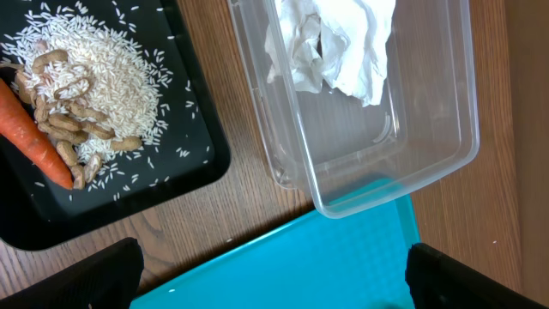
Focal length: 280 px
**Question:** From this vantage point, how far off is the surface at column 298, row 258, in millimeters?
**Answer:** 340 mm.

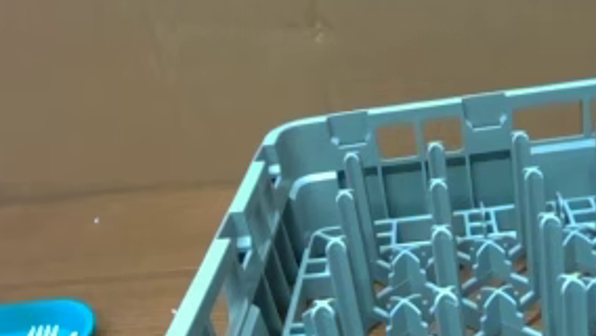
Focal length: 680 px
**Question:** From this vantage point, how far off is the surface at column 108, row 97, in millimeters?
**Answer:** 673 mm.

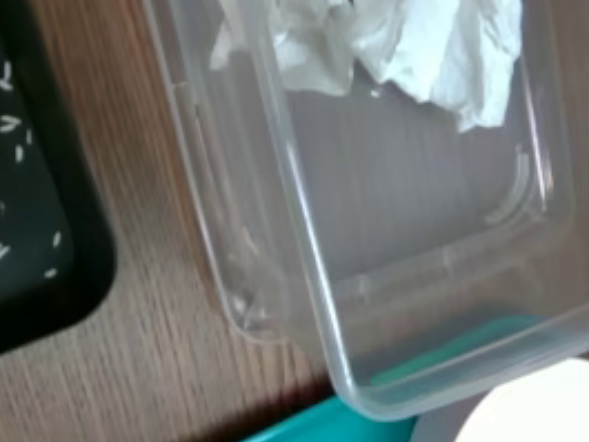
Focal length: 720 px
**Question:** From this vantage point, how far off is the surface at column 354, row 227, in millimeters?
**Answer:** 337 mm.

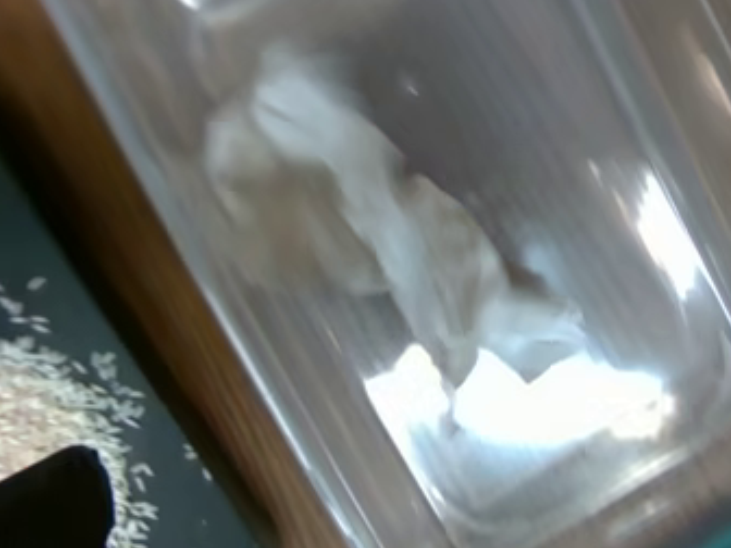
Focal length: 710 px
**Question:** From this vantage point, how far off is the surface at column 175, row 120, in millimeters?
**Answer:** 306 mm.

